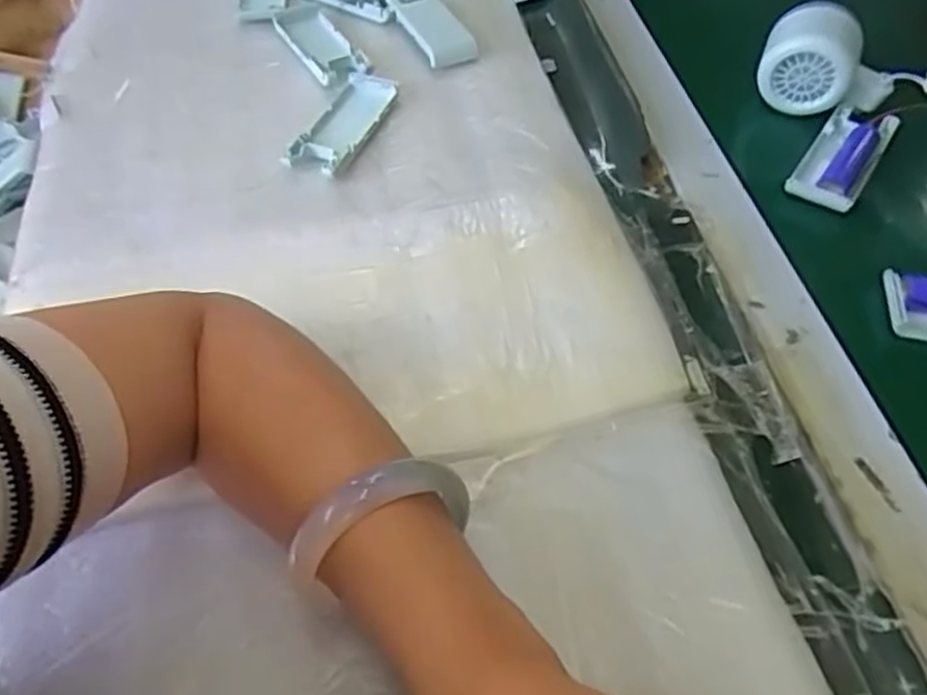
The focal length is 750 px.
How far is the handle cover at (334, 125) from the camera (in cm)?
50.7
